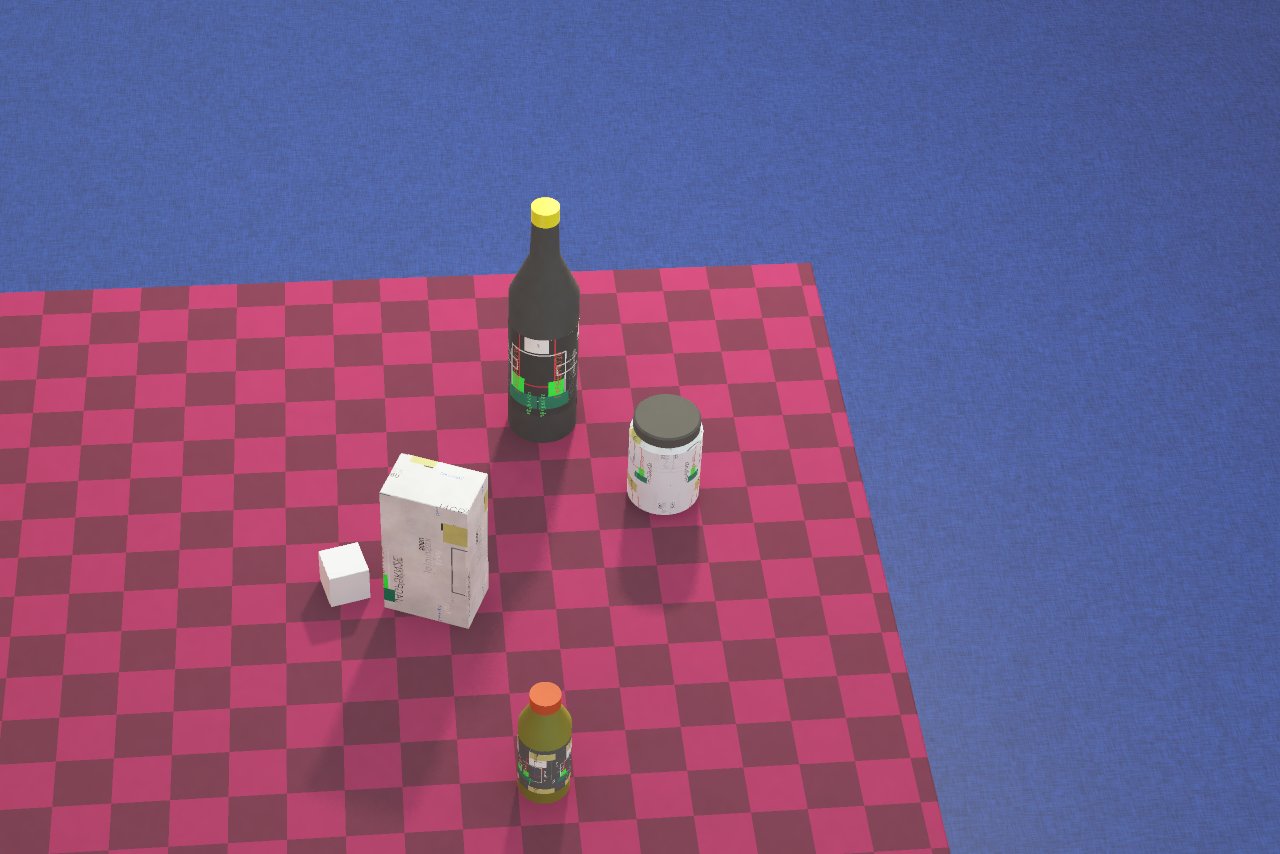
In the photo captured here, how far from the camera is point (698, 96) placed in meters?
4.536

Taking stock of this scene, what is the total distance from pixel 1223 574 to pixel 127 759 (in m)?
1.844

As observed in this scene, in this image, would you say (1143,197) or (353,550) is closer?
(353,550)

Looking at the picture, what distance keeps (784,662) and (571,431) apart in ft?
1.310

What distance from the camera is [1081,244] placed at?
427.3 centimetres

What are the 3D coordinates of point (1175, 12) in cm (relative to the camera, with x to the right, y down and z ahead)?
(100.2, -77.5, 478.6)

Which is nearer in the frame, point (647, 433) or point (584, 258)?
point (647, 433)

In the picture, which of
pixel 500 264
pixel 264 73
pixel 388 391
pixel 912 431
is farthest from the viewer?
pixel 264 73

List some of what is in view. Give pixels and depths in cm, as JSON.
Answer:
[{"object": "block", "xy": [344, 574], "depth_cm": 260.4}, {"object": "box", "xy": [434, 540], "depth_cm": 253.7}]

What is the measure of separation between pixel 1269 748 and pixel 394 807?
1517 mm

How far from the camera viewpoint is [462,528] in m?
2.513

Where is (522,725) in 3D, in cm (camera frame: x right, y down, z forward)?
(-11.0, 28.0, 239.8)

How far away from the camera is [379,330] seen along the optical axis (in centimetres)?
294.2

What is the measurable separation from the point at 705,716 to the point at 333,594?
403 mm

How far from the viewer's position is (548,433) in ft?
9.211

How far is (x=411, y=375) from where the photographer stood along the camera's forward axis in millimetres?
2888

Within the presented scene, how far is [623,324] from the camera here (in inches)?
116.75

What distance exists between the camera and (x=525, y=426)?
280.5cm
